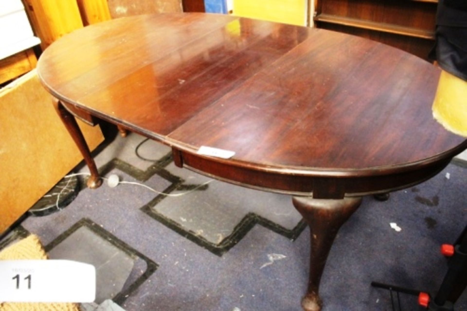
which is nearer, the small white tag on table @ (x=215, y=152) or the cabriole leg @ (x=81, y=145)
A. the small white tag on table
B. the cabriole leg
A
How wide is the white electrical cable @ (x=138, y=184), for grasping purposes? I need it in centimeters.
0.8 cm.
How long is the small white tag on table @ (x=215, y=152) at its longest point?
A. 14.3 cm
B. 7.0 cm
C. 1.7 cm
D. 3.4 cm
A
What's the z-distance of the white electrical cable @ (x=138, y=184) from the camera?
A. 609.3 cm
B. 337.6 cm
B
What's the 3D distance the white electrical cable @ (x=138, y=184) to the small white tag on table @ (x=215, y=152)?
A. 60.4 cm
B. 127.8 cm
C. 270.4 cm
B
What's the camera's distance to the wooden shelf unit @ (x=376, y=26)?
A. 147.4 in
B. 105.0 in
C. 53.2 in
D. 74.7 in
A
